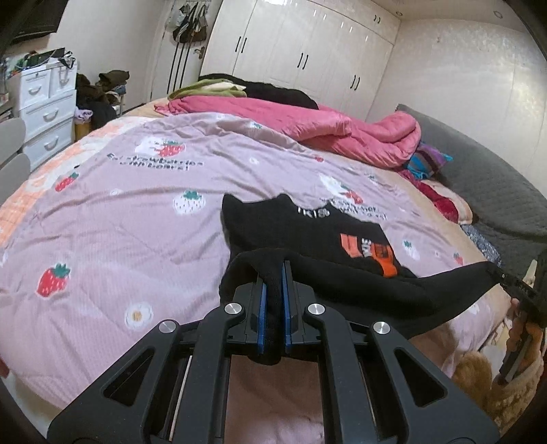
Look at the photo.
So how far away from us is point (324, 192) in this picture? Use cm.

60.4 cm

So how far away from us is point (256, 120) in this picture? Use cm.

82.2 cm

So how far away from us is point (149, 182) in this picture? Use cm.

37.9 cm

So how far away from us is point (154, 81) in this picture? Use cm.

234.4 cm

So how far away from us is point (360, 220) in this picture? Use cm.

51.8 cm

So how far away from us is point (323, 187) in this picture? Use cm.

63.5 cm

